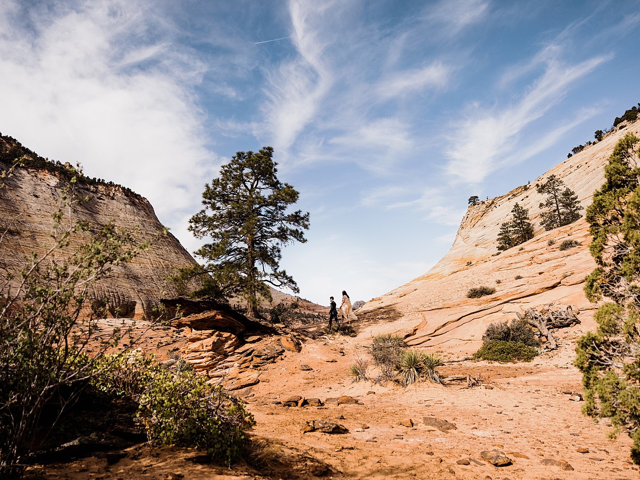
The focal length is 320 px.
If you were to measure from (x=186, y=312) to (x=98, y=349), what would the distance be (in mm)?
3776

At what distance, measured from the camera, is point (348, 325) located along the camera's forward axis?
2173cm

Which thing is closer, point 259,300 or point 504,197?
point 259,300

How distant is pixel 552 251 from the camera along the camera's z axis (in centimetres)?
2552

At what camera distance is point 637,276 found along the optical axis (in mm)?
4852

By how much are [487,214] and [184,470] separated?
70.4m

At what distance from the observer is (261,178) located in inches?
793

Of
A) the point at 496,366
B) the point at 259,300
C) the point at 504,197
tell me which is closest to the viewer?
the point at 496,366

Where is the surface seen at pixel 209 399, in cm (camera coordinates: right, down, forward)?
(-171, 247, 505)

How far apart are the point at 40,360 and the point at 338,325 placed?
18432 millimetres

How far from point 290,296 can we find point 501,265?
186ft

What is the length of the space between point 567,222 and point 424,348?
105 feet

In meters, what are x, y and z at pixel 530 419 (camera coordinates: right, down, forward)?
(4.91, 4.19, 7.32)

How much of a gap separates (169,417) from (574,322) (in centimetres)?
1718

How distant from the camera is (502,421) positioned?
7.33 metres

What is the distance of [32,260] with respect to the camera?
3818 mm

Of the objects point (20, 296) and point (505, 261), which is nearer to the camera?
point (20, 296)

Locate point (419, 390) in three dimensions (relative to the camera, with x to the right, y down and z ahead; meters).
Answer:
(3.13, 4.73, 9.99)

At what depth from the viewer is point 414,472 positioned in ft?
16.1

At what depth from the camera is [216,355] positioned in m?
15.2

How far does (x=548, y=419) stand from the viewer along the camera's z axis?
7260 millimetres

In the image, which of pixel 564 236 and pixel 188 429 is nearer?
pixel 188 429

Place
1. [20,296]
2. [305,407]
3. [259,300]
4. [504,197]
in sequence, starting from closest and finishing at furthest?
1. [20,296]
2. [305,407]
3. [259,300]
4. [504,197]
